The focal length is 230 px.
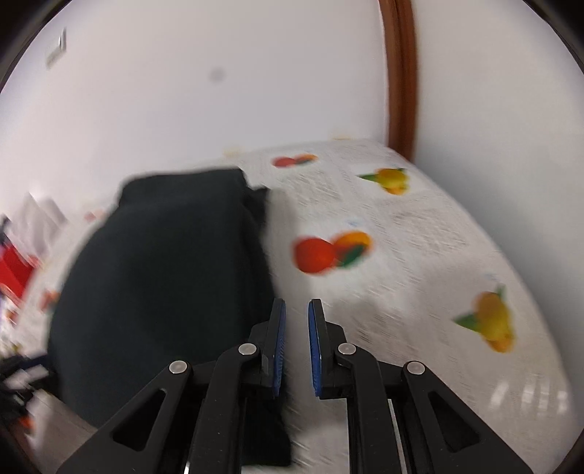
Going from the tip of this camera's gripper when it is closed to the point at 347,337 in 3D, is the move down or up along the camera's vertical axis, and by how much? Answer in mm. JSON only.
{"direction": "down", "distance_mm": 34}

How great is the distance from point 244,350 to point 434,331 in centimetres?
16.6

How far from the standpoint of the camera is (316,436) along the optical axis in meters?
0.115

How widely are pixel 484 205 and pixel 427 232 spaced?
0.180 m

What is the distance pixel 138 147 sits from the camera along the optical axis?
0.405 metres

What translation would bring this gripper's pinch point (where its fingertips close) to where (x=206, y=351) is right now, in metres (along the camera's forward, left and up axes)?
(0.002, 0.061, -0.032)

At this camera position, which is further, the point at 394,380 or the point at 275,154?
the point at 275,154

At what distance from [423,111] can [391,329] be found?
45.5 centimetres

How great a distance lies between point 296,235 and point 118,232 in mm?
202

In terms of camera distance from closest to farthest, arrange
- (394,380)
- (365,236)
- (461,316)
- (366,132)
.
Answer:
(394,380) → (461,316) → (365,236) → (366,132)

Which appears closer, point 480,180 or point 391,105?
point 480,180

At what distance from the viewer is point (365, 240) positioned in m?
0.244

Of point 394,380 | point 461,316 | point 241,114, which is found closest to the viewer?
point 394,380

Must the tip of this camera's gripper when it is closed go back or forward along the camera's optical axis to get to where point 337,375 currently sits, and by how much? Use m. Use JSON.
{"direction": "back", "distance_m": 0.061}

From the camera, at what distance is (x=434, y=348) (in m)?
0.150

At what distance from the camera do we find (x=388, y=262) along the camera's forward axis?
21.9 cm

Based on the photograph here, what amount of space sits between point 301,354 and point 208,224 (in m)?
0.136

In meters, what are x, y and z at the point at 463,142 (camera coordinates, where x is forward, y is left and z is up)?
(0.294, -0.300, 0.190)

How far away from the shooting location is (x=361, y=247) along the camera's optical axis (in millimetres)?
236

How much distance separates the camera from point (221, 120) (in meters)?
0.418

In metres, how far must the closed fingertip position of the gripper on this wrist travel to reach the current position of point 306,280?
0.083

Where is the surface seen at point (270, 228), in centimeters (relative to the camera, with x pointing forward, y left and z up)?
(27.2, 3.2, 2.4)

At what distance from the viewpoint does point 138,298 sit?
0.476ft

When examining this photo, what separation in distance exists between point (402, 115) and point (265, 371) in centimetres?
55.4

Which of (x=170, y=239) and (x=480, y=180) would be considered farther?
(x=480, y=180)

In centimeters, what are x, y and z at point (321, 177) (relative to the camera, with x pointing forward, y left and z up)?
(35.5, -4.1, 11.5)

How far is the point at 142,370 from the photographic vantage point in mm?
117
